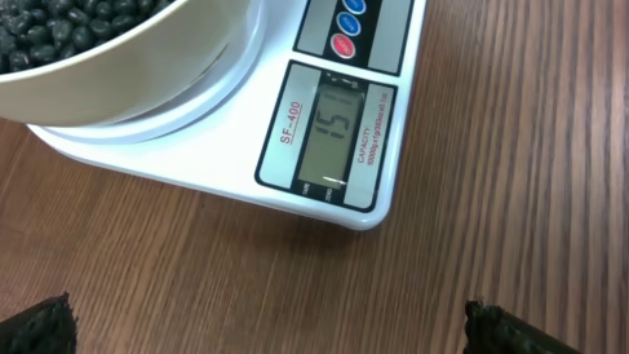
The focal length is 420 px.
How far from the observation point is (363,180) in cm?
19.5

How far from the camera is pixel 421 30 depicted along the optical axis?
22.5 centimetres

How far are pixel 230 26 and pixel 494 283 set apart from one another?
0.158 m

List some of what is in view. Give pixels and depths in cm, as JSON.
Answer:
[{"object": "display", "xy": [342, 133], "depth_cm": 20.1}]

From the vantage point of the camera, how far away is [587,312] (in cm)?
19.0

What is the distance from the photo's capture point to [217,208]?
0.209 m

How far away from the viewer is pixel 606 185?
0.688ft

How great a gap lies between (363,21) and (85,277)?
7.59 inches

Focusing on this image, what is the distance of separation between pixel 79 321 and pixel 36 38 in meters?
0.132

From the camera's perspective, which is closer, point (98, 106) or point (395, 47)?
point (98, 106)

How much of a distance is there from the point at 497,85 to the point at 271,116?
0.402 ft

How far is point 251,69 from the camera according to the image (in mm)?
209

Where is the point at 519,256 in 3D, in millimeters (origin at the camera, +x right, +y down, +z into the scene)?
(93, 36, 199)

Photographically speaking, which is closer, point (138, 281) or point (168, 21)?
point (168, 21)

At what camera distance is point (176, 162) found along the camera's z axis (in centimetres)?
19.3

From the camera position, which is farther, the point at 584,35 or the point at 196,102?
the point at 584,35

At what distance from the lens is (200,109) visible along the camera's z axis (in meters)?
0.192

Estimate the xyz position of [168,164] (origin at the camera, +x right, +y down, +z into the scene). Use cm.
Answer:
(-6.9, -0.6, 19.3)
